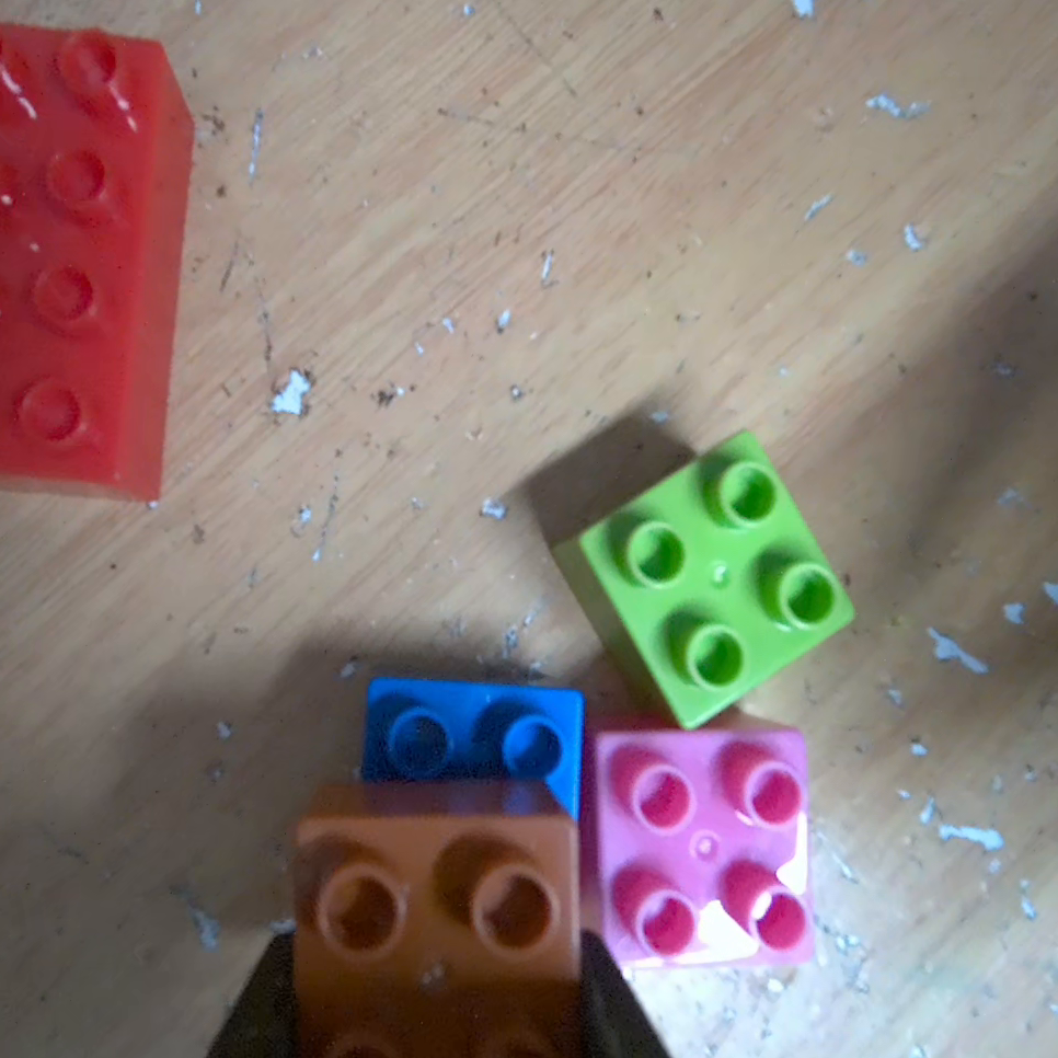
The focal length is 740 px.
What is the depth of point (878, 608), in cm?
13.0
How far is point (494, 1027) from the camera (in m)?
0.080
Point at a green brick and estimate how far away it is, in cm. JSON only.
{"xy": [706, 588], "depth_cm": 10.8}
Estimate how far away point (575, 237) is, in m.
0.130
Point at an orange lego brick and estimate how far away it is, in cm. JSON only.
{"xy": [436, 872], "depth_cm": 8.0}
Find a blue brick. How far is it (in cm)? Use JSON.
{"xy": [444, 729], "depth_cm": 10.3}
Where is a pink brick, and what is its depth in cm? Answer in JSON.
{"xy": [692, 826], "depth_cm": 10.6}
